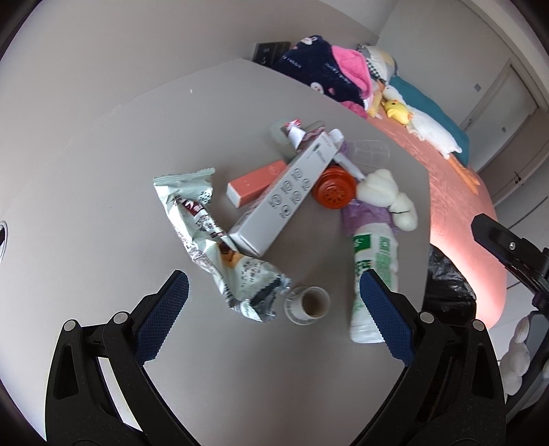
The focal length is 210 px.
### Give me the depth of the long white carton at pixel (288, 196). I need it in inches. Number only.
6.6

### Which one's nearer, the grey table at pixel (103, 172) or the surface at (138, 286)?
surface at (138, 286)

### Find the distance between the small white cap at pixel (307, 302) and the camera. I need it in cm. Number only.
14.3

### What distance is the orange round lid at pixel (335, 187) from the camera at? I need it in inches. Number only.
7.6

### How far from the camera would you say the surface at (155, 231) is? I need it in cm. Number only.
15.8

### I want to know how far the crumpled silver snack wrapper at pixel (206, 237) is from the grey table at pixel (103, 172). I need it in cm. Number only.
14.6

